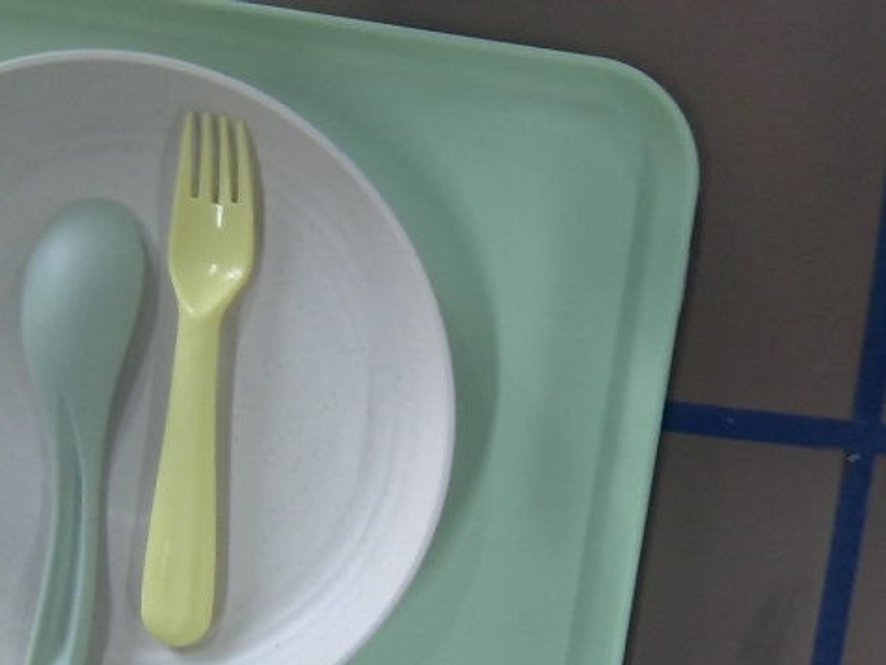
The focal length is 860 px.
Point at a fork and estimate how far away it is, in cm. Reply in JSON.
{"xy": [211, 231], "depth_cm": 24.2}
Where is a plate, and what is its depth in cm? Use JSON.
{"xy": [335, 436], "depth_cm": 25.2}
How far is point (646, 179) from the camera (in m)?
0.25
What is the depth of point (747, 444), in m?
0.26
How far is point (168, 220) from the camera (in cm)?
24.3
